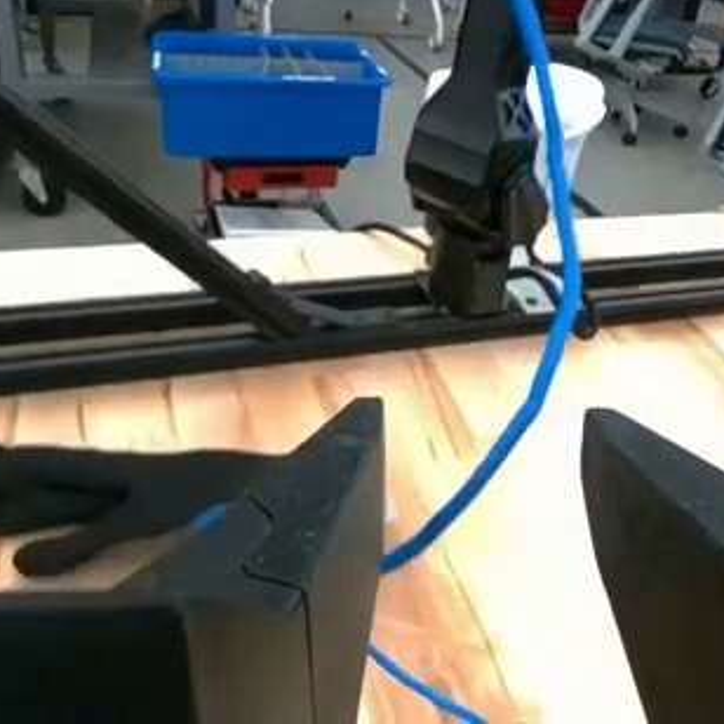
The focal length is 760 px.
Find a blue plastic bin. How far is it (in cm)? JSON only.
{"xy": [264, 97], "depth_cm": 179.3}
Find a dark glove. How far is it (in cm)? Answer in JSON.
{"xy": [128, 497], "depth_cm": 36.5}
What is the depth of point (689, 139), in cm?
348.6
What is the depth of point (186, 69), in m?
1.838
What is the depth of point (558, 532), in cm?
40.9
